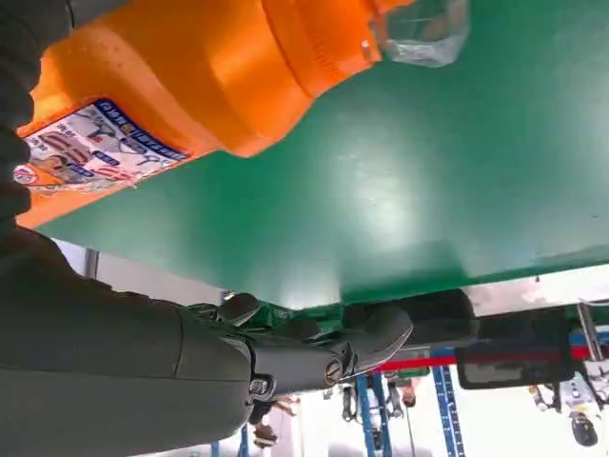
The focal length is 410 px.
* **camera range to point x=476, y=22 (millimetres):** 178
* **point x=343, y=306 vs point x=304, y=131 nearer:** point x=304, y=131
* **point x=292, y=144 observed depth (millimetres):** 256
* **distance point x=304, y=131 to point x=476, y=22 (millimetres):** 105
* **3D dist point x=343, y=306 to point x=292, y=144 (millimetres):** 636
